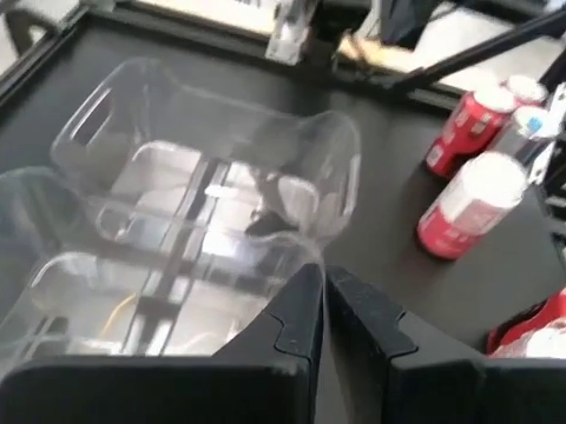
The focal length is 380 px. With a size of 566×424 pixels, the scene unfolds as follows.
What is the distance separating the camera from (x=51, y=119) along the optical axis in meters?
0.46

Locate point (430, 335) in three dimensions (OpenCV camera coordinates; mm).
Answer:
(25, 21, 64)

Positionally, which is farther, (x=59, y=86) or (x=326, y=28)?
(x=326, y=28)

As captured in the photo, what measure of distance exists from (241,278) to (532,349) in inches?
9.96

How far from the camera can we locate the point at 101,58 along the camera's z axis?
0.55 meters

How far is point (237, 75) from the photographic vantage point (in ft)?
1.92

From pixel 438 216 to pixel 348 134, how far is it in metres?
0.14

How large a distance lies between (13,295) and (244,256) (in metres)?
0.20

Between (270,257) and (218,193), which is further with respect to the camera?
(218,193)

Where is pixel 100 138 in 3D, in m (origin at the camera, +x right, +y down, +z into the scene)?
(-0.177, -0.072, 0.375)

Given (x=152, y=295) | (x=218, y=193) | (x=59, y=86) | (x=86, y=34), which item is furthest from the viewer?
(x=86, y=34)

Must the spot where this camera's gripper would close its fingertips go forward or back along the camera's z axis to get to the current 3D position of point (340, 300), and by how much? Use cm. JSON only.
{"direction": "back", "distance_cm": 2.0}

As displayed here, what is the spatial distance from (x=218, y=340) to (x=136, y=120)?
0.861 feet

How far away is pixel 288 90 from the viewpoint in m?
0.59

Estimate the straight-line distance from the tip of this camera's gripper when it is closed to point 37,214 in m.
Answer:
0.30

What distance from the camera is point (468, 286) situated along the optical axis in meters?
0.43

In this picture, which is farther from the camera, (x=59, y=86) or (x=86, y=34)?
(x=86, y=34)

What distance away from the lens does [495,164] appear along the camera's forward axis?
0.38 metres

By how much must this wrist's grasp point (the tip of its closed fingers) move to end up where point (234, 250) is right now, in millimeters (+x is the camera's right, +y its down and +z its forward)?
(-63, 20, 291)

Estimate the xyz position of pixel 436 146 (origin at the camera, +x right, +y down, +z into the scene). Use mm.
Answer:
(217, -92, 533)

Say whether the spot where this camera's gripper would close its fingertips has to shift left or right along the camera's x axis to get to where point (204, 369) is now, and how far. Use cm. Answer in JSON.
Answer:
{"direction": "left", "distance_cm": 1.9}

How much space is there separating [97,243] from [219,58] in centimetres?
36.9

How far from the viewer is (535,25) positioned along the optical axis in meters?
0.55

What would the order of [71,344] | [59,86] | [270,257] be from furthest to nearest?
[59,86]
[270,257]
[71,344]

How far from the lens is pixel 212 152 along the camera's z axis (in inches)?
18.78

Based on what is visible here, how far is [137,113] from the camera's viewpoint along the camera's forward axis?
1.419 feet

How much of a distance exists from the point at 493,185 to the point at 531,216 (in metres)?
0.22
